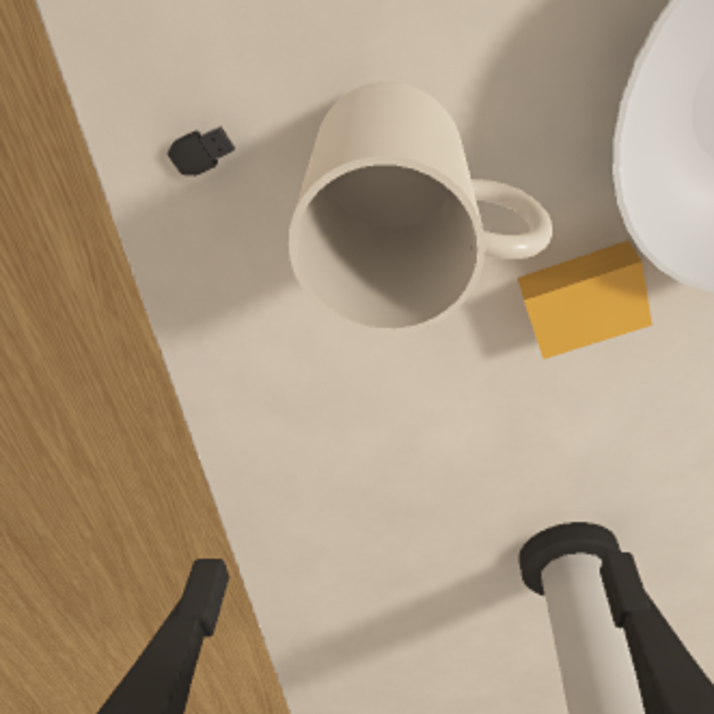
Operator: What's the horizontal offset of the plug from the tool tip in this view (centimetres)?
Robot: My estimate is 10.5 centimeters left.
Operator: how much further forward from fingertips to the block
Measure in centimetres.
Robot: It's 21.7 centimeters.
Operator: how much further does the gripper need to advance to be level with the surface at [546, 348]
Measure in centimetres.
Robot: About 21.8 centimeters along the axis.
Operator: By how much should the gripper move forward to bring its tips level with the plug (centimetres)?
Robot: Estimated 22.6 centimeters.
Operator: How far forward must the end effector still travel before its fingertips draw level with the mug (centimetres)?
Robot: 23.4 centimeters.
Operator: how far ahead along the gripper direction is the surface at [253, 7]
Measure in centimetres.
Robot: Roughly 23.2 centimeters ahead of the tips.
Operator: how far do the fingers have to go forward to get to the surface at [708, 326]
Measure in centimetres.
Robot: The surface at [708, 326] is 24.6 centimeters ahead.
